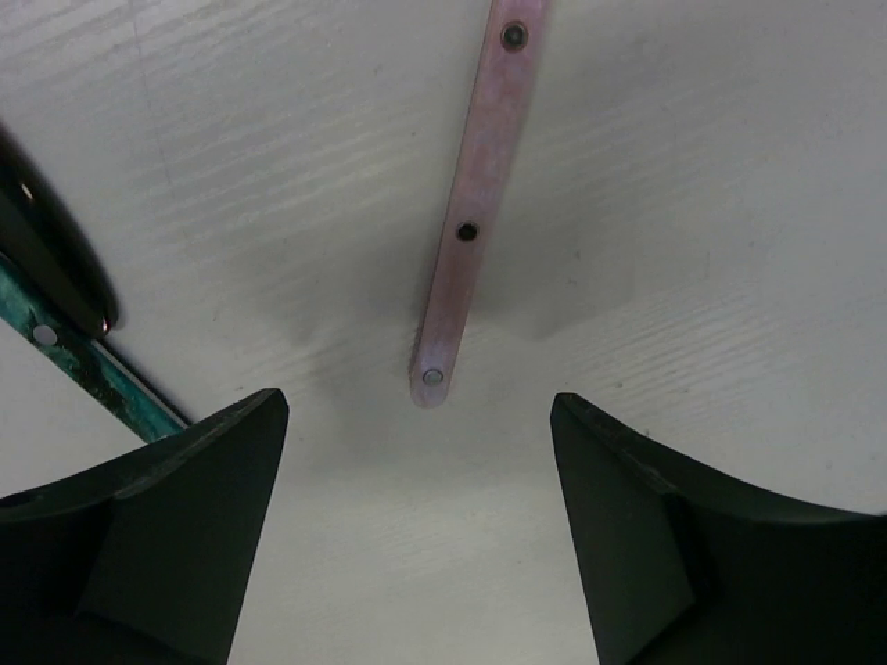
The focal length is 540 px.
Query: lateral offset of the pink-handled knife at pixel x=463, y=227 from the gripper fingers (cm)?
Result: Right 1.2 centimeters
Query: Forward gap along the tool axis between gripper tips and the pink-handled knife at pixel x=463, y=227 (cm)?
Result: 3.2 centimeters
